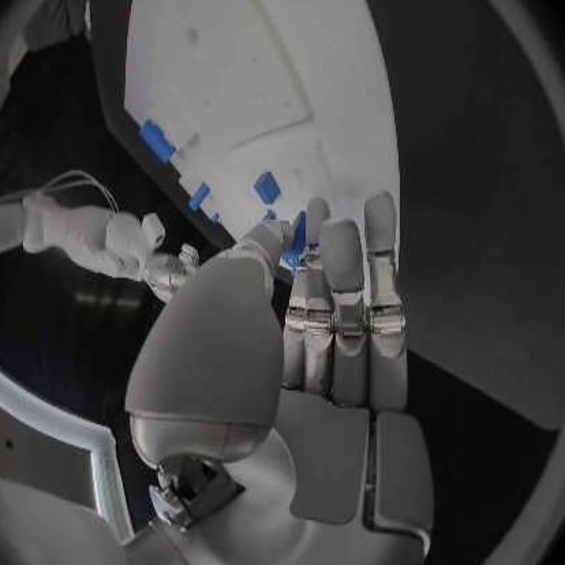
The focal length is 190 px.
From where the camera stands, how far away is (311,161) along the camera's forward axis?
0.441 ft

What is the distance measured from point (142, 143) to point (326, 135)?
1.551ft

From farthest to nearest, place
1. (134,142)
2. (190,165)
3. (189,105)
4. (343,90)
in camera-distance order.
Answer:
(134,142)
(190,165)
(189,105)
(343,90)

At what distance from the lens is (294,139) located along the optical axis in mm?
127

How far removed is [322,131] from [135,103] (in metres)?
0.292

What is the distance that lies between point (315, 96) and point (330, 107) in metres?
0.011

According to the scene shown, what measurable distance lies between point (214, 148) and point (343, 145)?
0.488ft

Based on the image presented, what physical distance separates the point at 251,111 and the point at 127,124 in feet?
1.404

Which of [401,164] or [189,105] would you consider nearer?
[401,164]

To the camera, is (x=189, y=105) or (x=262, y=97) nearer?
(x=262, y=97)

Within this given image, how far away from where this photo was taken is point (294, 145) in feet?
0.430

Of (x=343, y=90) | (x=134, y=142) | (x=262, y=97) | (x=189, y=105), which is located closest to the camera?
(x=343, y=90)

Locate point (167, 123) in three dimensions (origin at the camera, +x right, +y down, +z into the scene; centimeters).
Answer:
(-14.6, -16.6, 17.7)

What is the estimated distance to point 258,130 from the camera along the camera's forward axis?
0.424ft

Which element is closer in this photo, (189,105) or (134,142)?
(189,105)

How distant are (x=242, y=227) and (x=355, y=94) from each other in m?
0.264

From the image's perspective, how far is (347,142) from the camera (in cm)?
10.8

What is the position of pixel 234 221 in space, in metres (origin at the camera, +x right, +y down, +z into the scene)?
(-0.086, -0.087, 0.321)

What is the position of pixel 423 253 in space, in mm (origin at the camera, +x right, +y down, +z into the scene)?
(123, -20, 135)

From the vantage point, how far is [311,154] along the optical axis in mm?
130

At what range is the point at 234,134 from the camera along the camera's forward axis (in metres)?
0.148

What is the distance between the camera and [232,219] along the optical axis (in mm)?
315

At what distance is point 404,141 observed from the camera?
8.5 centimetres
